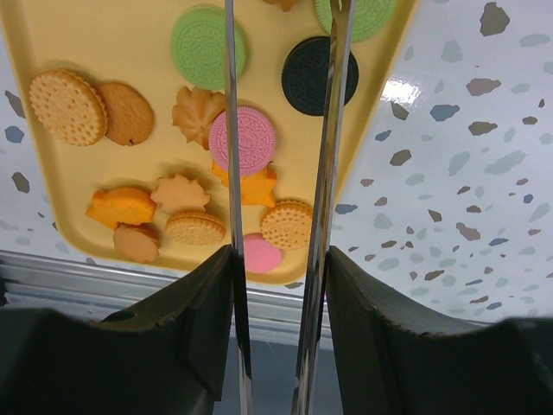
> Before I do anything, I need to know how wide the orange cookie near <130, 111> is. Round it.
0.03 meters.
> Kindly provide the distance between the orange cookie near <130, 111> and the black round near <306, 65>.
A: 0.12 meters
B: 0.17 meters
A
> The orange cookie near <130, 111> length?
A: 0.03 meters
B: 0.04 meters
B
